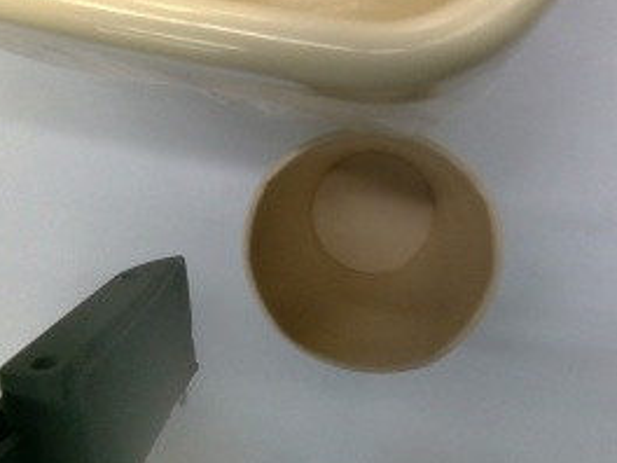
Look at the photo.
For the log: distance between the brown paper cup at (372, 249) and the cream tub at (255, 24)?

15.8 centimeters

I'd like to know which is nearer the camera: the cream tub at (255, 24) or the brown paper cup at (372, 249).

the cream tub

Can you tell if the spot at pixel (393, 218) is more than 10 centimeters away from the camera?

yes

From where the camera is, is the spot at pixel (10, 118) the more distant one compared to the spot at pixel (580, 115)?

yes

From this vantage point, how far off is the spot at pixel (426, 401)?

23.8 centimeters

